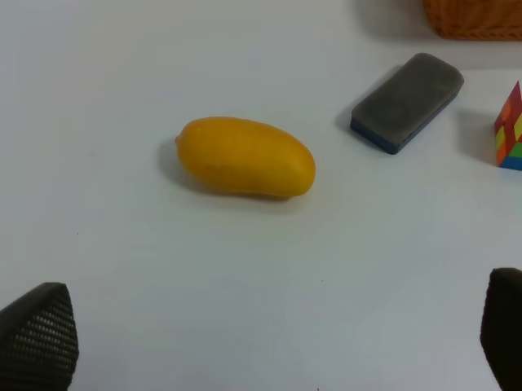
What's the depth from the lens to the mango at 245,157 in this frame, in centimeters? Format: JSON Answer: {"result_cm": 29.2}
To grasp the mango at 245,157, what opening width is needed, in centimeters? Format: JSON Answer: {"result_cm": 4.8}
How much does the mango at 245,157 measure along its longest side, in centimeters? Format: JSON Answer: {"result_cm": 8.6}
